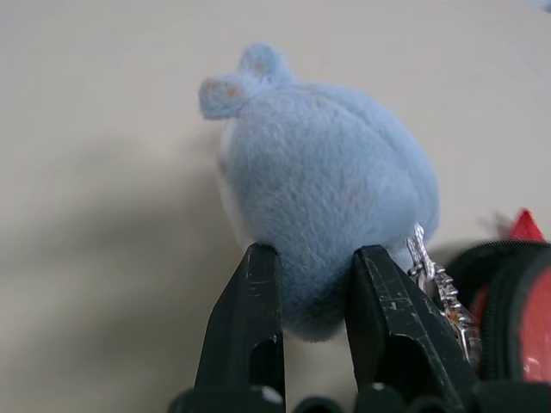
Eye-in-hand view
Could you check if the surface at <430, 335> is closer to the camera than 2 centimeters? Write 1 for yes and 0 for no. 0
Could you check if the grey-blue puff at <331, 190> is closer to the camera than 16 centimeters? Write 1 for yes and 0 for no. 1
Could you check if the surface at <290, 323> is closer to the camera than 3.8 centimeters? Write 1 for yes and 0 for no. 0
Could you check if the surface at <26, 345> is closer to the camera than 30 centimeters? Write 1 for yes and 0 for no. 1
Could you check if the surface at <335, 266> is closer to the camera than 4.9 centimeters? Write 1 for yes and 0 for no. 0
